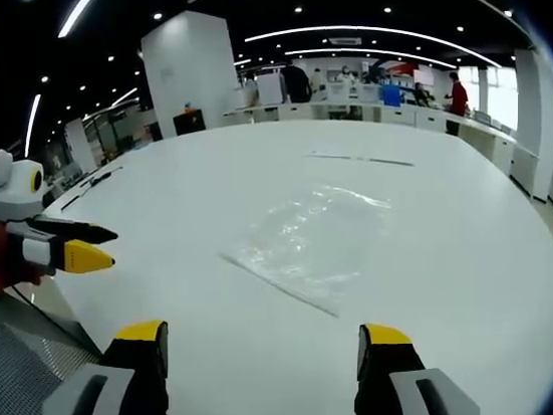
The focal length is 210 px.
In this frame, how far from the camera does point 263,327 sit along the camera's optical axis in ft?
0.569

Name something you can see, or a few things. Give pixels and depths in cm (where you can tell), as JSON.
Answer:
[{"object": "thin strip", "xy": [359, 158], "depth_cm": 51.3}, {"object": "big white table", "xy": [463, 266]}, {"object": "clear plastic zip bag", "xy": [314, 243]}]

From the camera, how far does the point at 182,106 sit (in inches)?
92.46

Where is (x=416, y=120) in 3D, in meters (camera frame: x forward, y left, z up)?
(1.811, -1.536, 0.979)

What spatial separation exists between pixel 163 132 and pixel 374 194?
3.005 metres

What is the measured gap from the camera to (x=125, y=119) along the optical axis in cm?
396.7

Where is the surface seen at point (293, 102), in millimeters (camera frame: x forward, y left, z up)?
(2240, -211, 1212)

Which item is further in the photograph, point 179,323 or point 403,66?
point 403,66

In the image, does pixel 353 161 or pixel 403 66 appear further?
pixel 403 66

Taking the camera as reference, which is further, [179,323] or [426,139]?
[426,139]

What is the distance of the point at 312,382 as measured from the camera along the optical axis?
123 millimetres

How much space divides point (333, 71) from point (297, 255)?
5958 mm

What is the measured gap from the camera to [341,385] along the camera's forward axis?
11.6cm

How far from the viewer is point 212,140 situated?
96.2 cm

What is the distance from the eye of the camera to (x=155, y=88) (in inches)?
88.80

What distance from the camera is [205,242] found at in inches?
11.48

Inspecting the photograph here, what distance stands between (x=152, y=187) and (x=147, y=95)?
9.446 ft

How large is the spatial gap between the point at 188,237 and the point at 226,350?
19.8 centimetres
